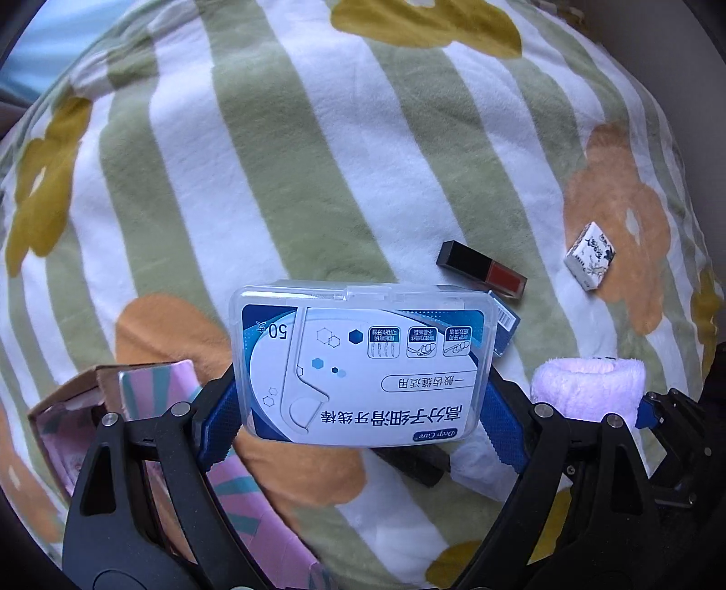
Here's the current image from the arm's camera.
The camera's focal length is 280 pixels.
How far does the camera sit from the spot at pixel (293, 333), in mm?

83

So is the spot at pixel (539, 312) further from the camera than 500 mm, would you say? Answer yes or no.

No.

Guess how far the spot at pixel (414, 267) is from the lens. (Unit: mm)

226

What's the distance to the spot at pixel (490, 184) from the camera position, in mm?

225

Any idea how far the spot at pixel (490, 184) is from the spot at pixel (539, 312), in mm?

127

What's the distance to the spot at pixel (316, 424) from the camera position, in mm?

90

